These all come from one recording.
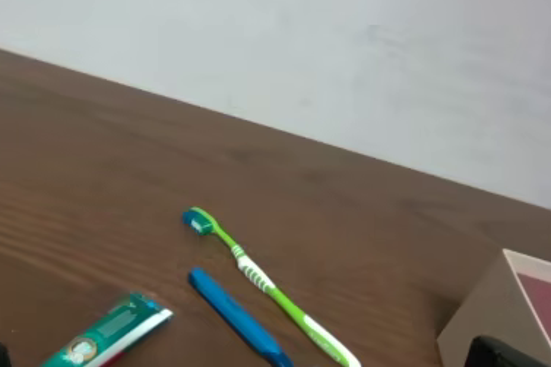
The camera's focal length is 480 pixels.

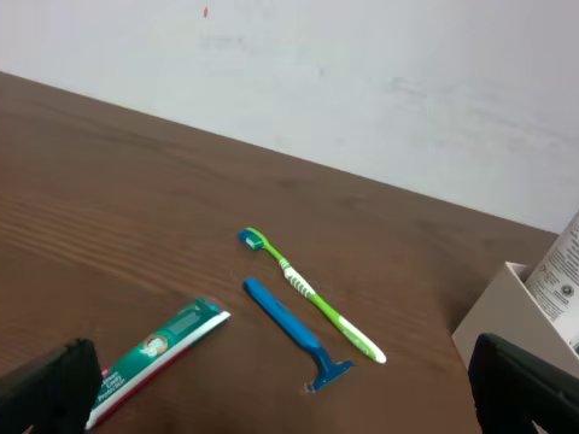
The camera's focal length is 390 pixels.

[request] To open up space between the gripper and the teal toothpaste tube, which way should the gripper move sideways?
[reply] Right
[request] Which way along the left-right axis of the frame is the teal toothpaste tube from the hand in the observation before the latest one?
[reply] Left
